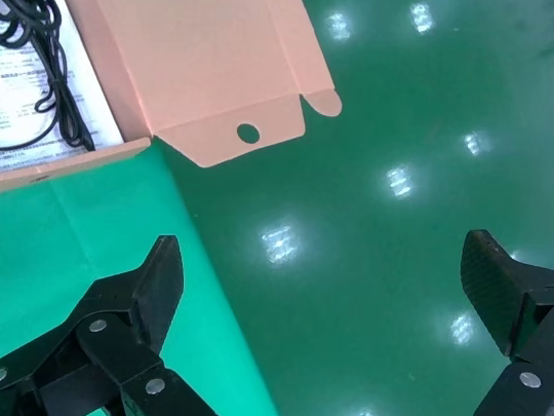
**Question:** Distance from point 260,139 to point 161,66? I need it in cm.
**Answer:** 13.9

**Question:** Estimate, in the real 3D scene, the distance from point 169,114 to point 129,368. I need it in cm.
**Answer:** 36.8

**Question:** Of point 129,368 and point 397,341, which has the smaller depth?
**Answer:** point 129,368

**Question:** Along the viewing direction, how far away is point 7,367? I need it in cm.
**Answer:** 9.1

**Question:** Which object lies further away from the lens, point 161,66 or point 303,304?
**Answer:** point 303,304

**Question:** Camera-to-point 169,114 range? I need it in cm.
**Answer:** 42.8

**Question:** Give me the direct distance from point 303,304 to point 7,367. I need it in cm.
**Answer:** 45.6

